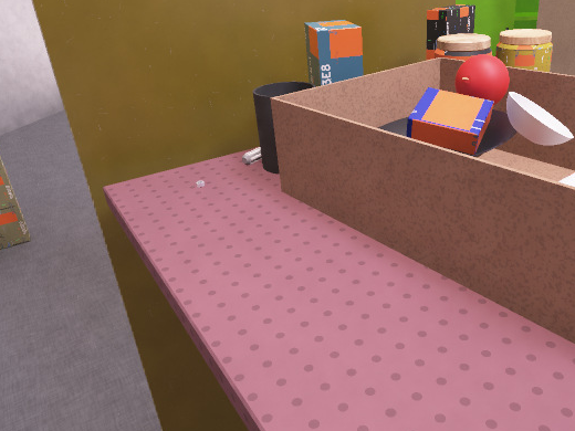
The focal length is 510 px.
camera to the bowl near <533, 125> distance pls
0.478 m.
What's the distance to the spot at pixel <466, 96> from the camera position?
0.572 m.
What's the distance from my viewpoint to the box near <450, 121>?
0.539 m.
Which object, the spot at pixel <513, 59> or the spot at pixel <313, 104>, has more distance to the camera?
The spot at pixel <513, 59>.
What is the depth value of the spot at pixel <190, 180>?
0.720 m.
